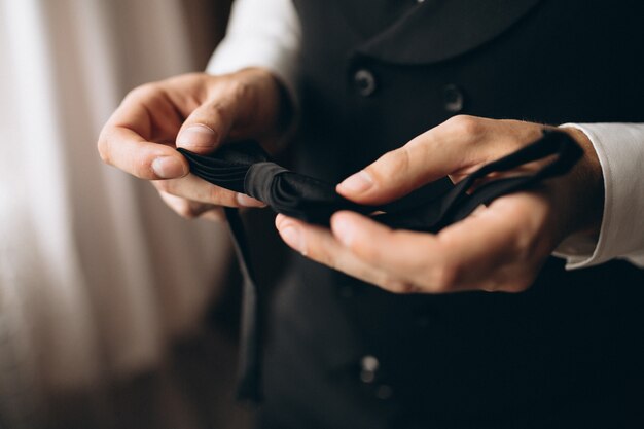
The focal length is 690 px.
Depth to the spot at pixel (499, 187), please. 32.7 cm
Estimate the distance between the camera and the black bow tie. 33.5 cm
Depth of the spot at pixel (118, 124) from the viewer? 42.1 cm
